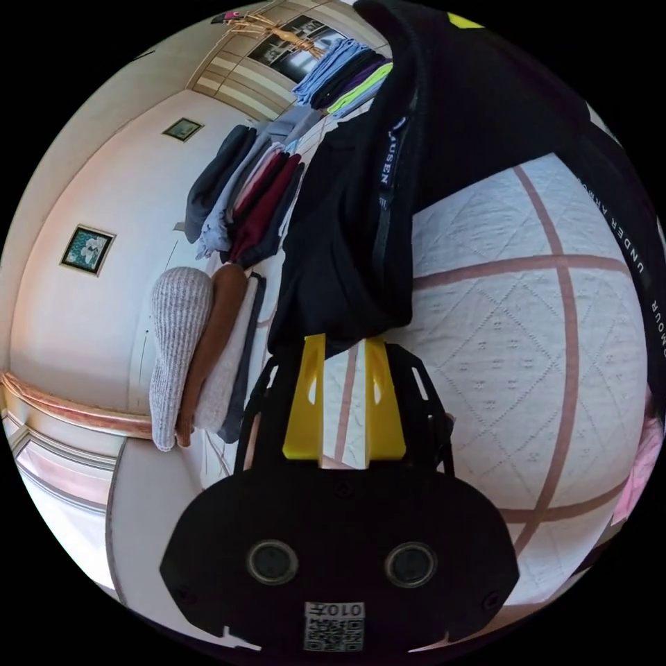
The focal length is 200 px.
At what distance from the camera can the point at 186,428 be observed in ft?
1.085

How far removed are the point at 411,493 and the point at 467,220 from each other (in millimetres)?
254

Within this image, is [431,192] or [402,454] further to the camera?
[431,192]

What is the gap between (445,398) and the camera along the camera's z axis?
16.0cm

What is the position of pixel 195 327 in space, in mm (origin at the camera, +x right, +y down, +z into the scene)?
(-302, -28, 361)

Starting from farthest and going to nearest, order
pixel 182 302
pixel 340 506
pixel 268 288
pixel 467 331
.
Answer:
1. pixel 268 288
2. pixel 182 302
3. pixel 467 331
4. pixel 340 506

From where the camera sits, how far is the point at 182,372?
325 millimetres

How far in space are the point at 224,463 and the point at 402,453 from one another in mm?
694

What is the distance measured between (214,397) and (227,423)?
0.254 feet

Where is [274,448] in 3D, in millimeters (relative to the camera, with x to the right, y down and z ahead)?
(-22, 39, 63)

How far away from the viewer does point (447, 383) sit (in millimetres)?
162

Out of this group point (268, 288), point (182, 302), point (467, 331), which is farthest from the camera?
point (268, 288)

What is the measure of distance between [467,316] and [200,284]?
480mm

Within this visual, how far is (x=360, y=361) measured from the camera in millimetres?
243

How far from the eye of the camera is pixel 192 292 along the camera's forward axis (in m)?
0.348

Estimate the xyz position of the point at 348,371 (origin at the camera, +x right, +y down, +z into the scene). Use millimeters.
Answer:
(19, 40, 254)

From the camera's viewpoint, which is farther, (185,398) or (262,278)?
(262,278)

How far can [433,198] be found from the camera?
19.9 cm

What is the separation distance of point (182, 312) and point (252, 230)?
304 millimetres

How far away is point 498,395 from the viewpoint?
127 millimetres

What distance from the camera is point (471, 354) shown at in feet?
0.495

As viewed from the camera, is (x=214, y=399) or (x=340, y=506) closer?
(x=340, y=506)

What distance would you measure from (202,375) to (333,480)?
430 mm
